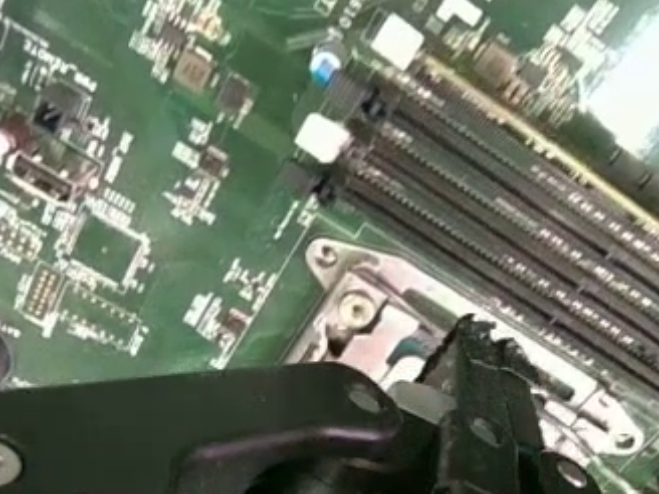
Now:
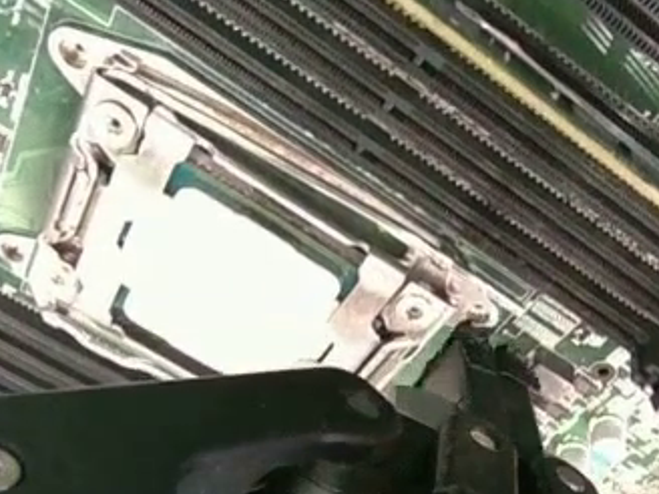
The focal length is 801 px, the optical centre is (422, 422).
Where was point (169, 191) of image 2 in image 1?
[391, 361]
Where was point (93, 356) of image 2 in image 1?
out of view
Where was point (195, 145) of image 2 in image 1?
[420, 325]
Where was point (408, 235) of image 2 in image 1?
[578, 383]
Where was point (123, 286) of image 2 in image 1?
hidden
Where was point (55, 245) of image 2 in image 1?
hidden
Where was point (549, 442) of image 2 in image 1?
out of view
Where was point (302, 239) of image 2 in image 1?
hidden
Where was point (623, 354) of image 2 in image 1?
out of view
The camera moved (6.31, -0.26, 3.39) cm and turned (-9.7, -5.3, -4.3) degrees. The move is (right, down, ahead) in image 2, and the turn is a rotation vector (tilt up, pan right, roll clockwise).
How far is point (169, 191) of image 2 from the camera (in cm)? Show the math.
Match in image 1: (391, 361)
Lens distortion: small
Without the rotation = (391, 361) rotated by (9.7, 5.3, 4.3) degrees = (475, 222)
Parallax in x = 475 - 169 = 306 px
Pixels from centre = 475 - 422 = 53 px
Depth = (focal length * move right - pixels from centre * move ahead) / parallax = (801 * 6.31 - 53 * 3.39) / 306 = (5054.31 - 179.67) / 306 = 4874.64 / 306 = 15.9 cm
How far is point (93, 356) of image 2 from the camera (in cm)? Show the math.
Match in image 1: out of view, so can't triangulate
Depth ~ 20.3 cm
